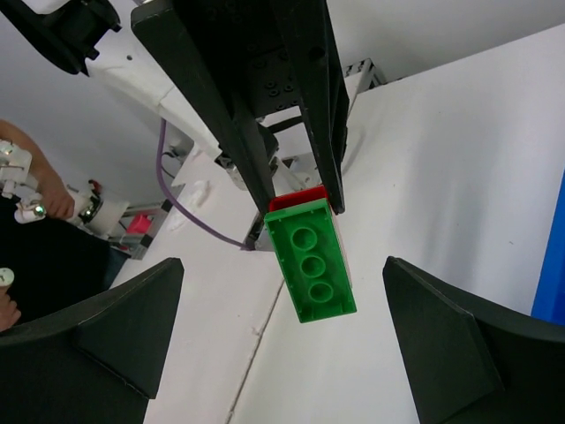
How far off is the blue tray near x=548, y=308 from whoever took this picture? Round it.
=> 0.22 m
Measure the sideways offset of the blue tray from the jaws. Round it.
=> right 0.17 m
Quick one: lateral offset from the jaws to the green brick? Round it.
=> right 0.01 m
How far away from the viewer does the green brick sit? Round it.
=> 0.17 m
